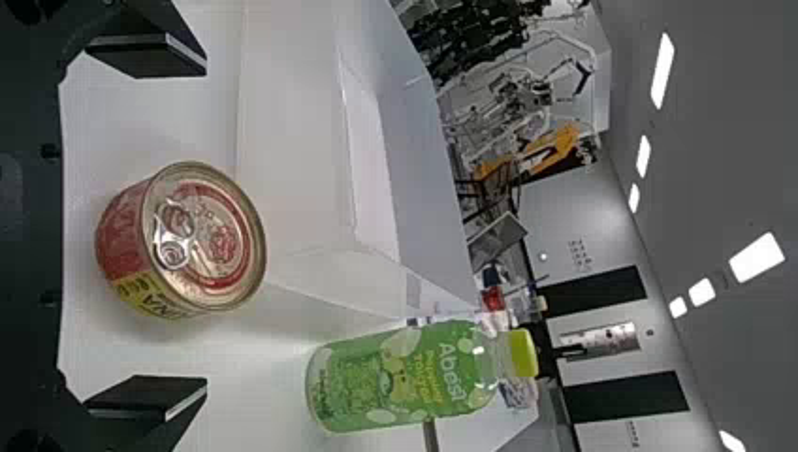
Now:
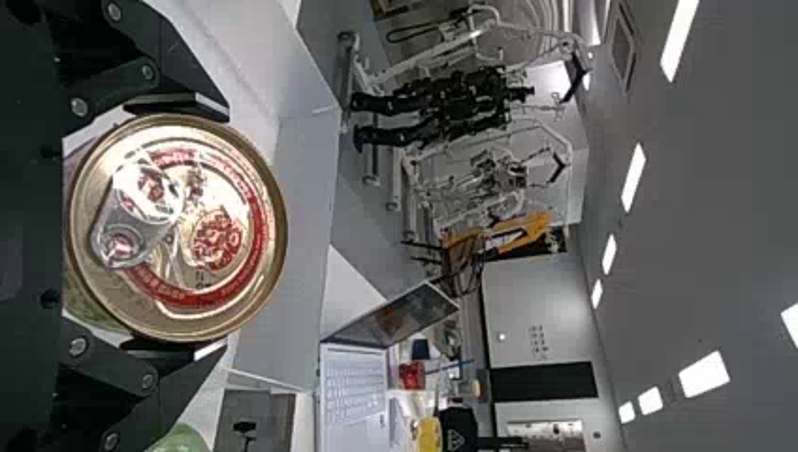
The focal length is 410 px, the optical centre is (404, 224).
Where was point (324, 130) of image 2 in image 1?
[421, 98]
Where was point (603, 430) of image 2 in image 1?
[655, 327]
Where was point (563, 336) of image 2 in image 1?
[605, 245]
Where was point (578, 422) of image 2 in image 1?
[630, 324]
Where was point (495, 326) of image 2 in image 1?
[536, 247]
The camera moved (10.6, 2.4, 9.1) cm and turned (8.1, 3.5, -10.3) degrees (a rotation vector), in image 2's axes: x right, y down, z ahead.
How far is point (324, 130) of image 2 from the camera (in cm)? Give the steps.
Same point in image 1: (421, 98)
Lens distortion: small
Corrected for the turn = (421, 98) rotated by (-8.1, -3.5, 10.3) degrees = (412, 162)
Shift in x = 412 - 324 = 88 px
Pixels from centre = 412 - 404 = 8 px
Depth = (focal length · move right - pixels from centre · move ahead) / shift = (410 · 10.6 - 8 · 9.1) / 88 = (4346 - 72.8) / 88 = 4273.2 / 88 = 48.6 cm
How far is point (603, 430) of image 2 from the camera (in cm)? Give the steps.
Same point in image 1: (655, 327)
Lens distortion: small
Corrected for the turn = (655, 327) rotated by (-8.1, -3.5, 10.3) degrees = (606, 429)
Shift in x = 606 - 603 = 3 px, too small to triangulate
Depth ≈ 652.5 cm
